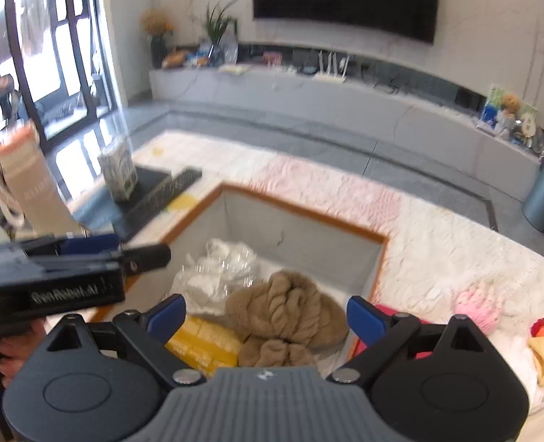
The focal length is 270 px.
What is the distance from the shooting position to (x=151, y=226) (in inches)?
17.04

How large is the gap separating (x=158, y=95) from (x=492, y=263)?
258.4 cm

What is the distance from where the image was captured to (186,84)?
192.1 cm

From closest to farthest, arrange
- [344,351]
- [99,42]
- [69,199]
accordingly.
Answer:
[344,351] < [69,199] < [99,42]

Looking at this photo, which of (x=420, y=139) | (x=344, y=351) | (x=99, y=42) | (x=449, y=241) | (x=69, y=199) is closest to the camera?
(x=344, y=351)

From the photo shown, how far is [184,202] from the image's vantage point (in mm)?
476

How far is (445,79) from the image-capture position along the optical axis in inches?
49.53

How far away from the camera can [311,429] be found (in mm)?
41

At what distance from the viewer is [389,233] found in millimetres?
422

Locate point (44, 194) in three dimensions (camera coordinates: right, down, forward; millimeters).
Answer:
(-356, -47, 313)

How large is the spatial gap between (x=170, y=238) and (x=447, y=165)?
163.8 centimetres

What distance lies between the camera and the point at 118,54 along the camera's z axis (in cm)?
176.1

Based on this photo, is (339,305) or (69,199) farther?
(69,199)

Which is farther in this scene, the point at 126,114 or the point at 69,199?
the point at 126,114

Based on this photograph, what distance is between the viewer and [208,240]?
0.343m

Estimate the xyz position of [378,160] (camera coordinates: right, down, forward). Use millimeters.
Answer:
(570, -327, 1354)

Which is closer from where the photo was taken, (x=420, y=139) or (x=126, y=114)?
(x=420, y=139)

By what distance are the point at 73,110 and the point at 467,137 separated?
11.378 feet

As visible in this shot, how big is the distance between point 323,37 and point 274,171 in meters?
1.477

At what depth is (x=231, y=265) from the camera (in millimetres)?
309

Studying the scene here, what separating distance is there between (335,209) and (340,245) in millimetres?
167

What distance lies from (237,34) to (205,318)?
2088mm

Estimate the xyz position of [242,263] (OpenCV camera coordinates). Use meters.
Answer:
(-0.035, 0.050, 0.318)
